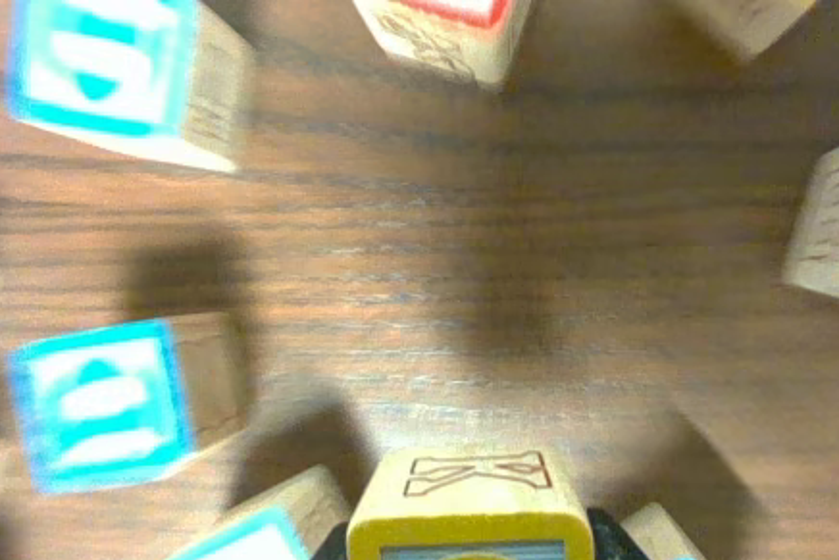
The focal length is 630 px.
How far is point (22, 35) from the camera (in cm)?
15.2
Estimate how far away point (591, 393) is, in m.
0.147
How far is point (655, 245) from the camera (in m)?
0.142
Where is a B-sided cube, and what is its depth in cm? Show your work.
Pixel: (129, 387)
Edge pixels: (117, 325), (146, 482)
Apparent size = √((146 - 117)² + (482 - 325)²) = 160 px
Physical size ≈ 3.3 cm
Distance from the camera = focal length × physical size / apparent size = 630 × 3.3 / 160 = 13.0 cm
